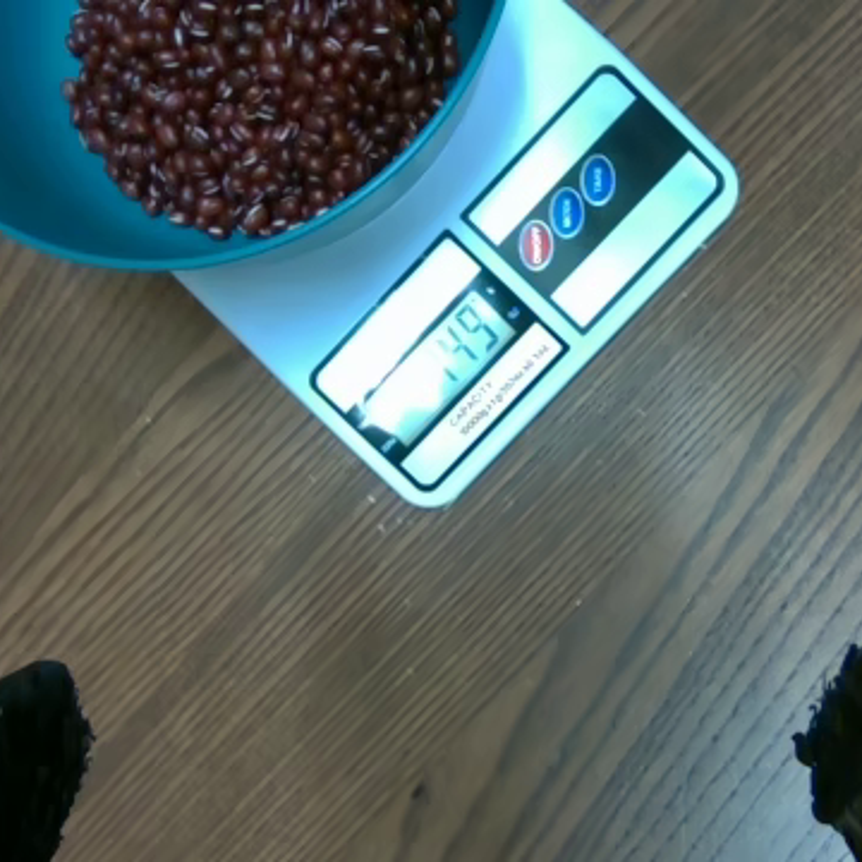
**Do we move right or left to line up with the scale at [618, 204]?**
right

**Please report the distance between the lens and the scale at [618, 204].**
251 mm

